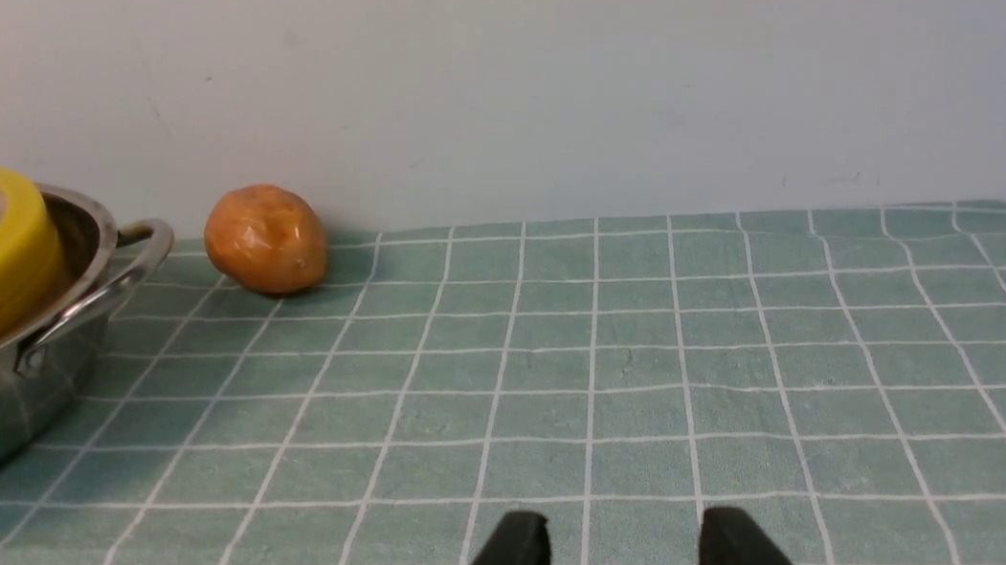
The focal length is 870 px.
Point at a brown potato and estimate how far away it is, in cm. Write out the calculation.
Location: (266, 239)
Edges: (246, 287), (292, 193)
Span in pixels = sqrt((292 - 246)^2 + (287 - 193)^2) = 105 px
Actual span: about 6.2 cm
Distance from the camera = focal length * actual span / span in pixels = 870 * 6.2 / 105 = 51.4 cm
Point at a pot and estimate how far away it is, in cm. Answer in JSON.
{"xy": [20, 391], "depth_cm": 37.6}
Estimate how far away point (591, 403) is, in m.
0.419
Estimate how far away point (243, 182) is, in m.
0.568
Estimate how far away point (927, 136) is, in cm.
54.3
